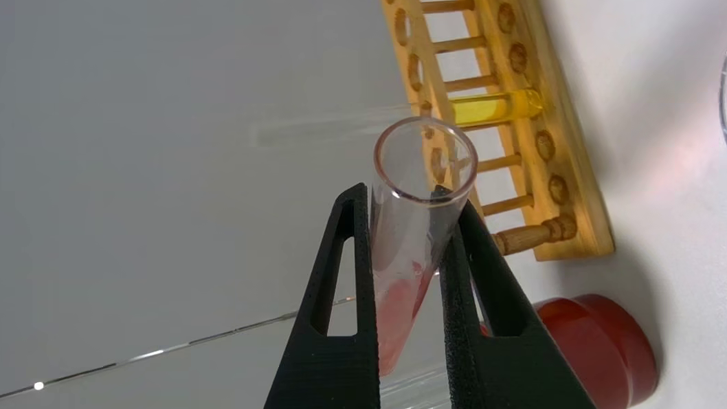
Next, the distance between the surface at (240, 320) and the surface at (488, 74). 11.8 in.
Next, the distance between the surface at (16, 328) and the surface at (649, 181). 18.9 in.
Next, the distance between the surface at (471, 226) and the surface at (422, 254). 0.6 in.
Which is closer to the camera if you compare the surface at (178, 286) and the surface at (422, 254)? The surface at (422, 254).
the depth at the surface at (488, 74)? 12.5 in.
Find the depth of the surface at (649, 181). 9.0 in.
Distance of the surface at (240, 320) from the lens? 16.1 in.
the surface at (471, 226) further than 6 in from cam No.
